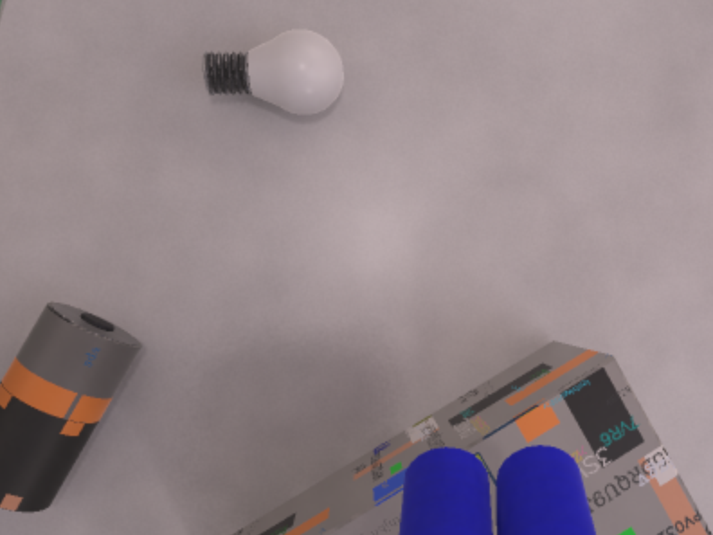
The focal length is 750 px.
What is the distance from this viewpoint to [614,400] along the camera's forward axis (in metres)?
0.174

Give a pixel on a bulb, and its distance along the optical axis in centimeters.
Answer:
(279, 72), 21.3 centimeters

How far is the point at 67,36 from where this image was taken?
23.4 centimetres

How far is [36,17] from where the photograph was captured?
23.5cm

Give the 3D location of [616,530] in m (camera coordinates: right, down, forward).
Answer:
(0.063, 0.064, 0.173)

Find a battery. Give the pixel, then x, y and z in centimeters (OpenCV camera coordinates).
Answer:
[44, 409], at (-7.8, 3.7, 20.6)

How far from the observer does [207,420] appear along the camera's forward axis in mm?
231

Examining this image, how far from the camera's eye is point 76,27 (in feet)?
0.770

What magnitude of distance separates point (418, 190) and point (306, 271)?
0.137ft

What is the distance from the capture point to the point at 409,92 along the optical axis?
0.234 metres

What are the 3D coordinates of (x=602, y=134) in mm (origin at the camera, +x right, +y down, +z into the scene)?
(78, -43, 234)

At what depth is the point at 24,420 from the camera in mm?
205

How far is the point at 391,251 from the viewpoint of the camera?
233 millimetres
